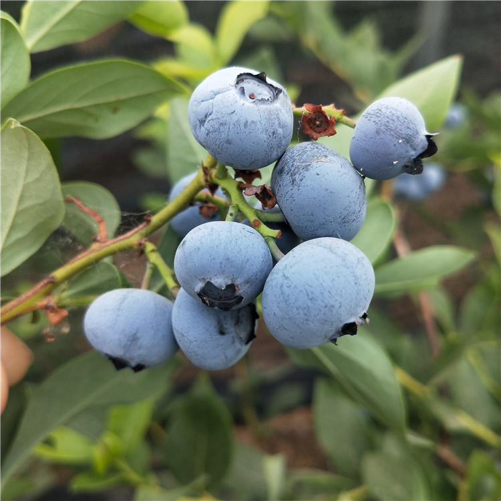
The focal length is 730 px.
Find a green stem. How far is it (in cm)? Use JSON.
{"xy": [240, 200], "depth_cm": 10.9}
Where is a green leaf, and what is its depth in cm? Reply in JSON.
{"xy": [361, 374], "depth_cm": 13.8}
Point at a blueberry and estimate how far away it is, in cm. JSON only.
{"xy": [318, 292], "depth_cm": 9.8}
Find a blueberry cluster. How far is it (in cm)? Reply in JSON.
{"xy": [242, 254], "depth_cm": 10.0}
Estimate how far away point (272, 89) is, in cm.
10.4
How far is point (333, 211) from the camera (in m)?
0.10
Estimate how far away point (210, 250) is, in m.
0.10
